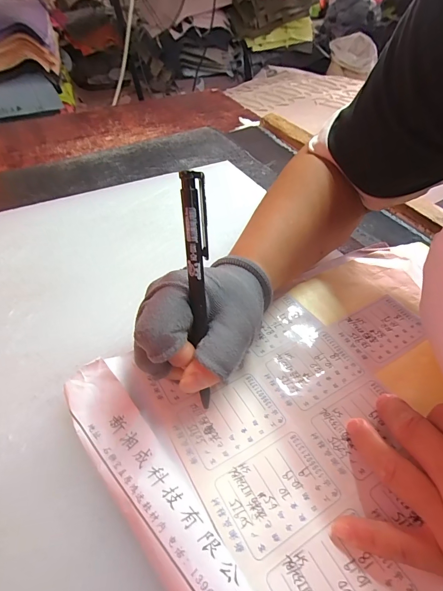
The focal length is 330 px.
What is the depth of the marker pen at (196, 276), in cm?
18.0
